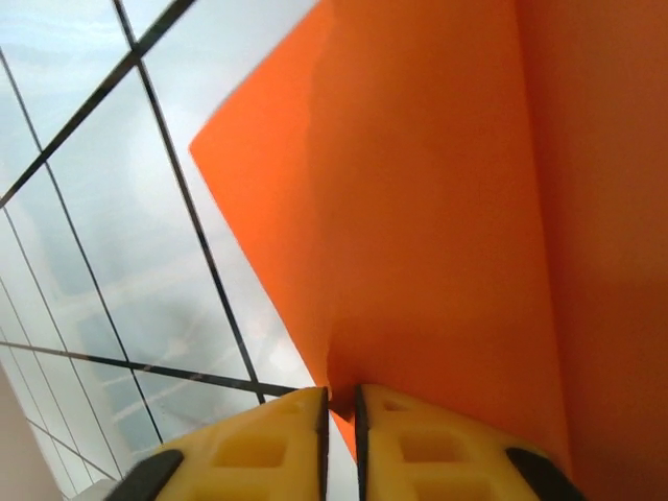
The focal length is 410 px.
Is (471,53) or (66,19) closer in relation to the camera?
(471,53)

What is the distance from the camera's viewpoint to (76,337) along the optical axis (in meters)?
0.236

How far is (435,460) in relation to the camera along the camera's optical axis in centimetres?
7.0

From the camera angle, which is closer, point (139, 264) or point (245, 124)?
point (245, 124)

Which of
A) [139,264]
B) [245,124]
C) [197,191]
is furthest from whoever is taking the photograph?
[139,264]

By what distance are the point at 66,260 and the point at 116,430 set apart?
0.371ft

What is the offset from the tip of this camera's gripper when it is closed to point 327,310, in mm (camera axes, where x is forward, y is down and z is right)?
(1, -22, -4)

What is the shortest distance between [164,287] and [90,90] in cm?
6.8

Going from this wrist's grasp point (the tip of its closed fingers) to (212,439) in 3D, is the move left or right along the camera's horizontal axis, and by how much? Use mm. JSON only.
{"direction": "left", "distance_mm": 22}

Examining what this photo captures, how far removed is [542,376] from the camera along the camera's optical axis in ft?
0.219

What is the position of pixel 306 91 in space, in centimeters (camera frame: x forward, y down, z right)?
(7.8, -3.1, -0.5)

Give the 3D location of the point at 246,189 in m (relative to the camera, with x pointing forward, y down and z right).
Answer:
(0.098, -0.016, -0.021)

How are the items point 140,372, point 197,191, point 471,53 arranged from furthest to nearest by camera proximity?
point 140,372 → point 197,191 → point 471,53

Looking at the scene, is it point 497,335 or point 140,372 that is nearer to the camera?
point 497,335

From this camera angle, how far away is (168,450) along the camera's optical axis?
6.4 centimetres

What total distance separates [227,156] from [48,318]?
0.236 metres

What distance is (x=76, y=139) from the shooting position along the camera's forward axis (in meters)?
0.150

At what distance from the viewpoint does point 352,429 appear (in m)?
0.100

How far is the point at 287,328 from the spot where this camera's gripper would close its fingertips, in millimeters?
24

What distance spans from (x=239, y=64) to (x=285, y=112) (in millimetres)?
16

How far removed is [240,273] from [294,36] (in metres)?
0.061

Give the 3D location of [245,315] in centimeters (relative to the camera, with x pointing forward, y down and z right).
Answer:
(11.6, 1.7, -2.5)

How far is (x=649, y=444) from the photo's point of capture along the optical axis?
0.197 ft

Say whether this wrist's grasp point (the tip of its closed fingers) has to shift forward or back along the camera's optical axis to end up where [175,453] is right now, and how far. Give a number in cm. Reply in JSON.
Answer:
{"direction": "back", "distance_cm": 3.0}

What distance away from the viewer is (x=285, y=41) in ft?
0.254

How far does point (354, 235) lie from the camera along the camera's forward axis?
8.2 cm

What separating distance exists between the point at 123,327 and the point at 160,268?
6.0 centimetres
